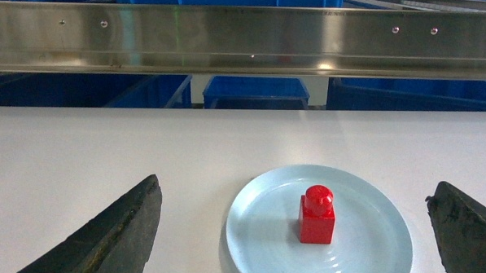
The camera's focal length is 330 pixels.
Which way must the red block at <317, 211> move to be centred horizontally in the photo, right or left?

left

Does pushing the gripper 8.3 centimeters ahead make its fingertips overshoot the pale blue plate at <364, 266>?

no

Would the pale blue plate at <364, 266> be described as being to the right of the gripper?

yes

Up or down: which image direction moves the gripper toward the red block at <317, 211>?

down

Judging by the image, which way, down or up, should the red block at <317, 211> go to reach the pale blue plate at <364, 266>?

down

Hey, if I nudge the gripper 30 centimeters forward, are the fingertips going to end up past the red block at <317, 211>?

yes

